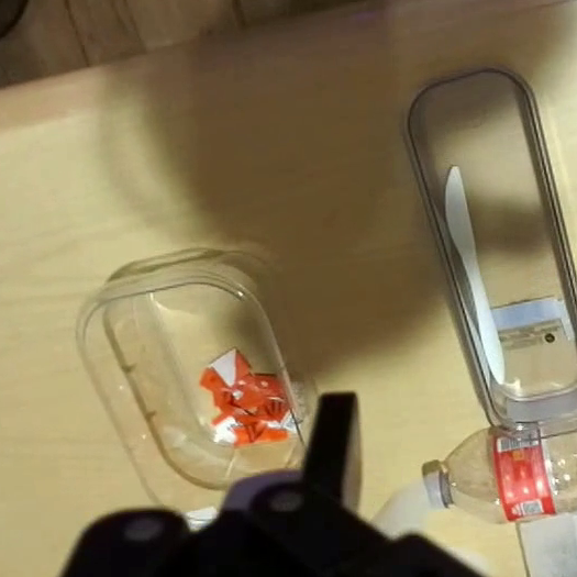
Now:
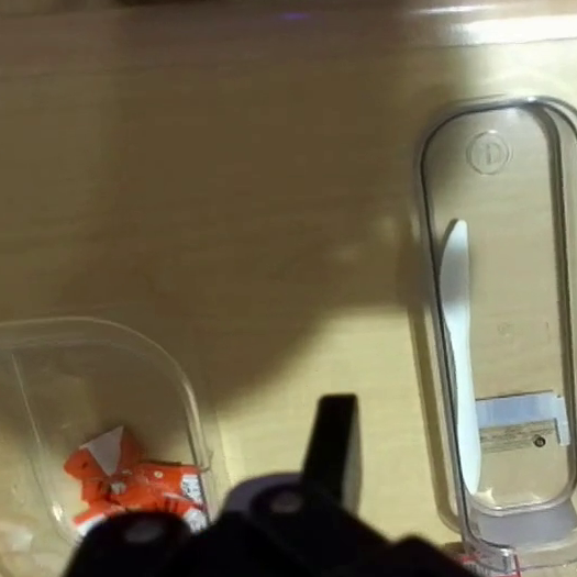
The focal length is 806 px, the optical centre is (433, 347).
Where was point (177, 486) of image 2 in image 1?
[278, 391]
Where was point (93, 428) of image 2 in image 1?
[216, 351]
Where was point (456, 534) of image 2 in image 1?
[490, 418]
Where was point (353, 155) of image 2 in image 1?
[368, 127]
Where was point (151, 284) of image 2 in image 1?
[239, 241]
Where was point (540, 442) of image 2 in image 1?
[550, 338]
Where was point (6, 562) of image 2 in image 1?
[171, 456]
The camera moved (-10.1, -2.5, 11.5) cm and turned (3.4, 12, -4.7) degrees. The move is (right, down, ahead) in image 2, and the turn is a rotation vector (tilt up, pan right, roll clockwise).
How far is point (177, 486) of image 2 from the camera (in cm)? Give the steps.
Same point in image 1: (278, 391)
Lens distortion: small
Without the rotation = (278, 391) rotated by (-3.4, -12, 4.7) degrees = (86, 423)
Shift in x = 86 - 177 = -91 px
Pixels from centre = 86 - 433 = -347 px
Depth = (focal length * move right - pixels from centre * move ahead) / shift = (806 * (-10.1) - (-347) * 11.5) / (-91) = (-8140.6 - (-3990.5)) / (-91) = -4150.1 / (-91) = 45.6 cm
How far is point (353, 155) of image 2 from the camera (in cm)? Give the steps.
Same point in image 1: (368, 127)
Lens distortion: small
Without the rotation = (368, 127) rotated by (-3.4, -12, 4.7) degrees = (212, 159)
Shift in x = 212 - 353 = -141 px
Pixels from centre = 212 - 433 = -221 px
Depth = (focal length * move right - pixels from centre * move ahead) / shift = (806 * (-10.1) - (-221) * 11.5) / (-141) = (-8140.6 - (-2541.5)) / (-141) = -5599.1 / (-141) = 39.7 cm
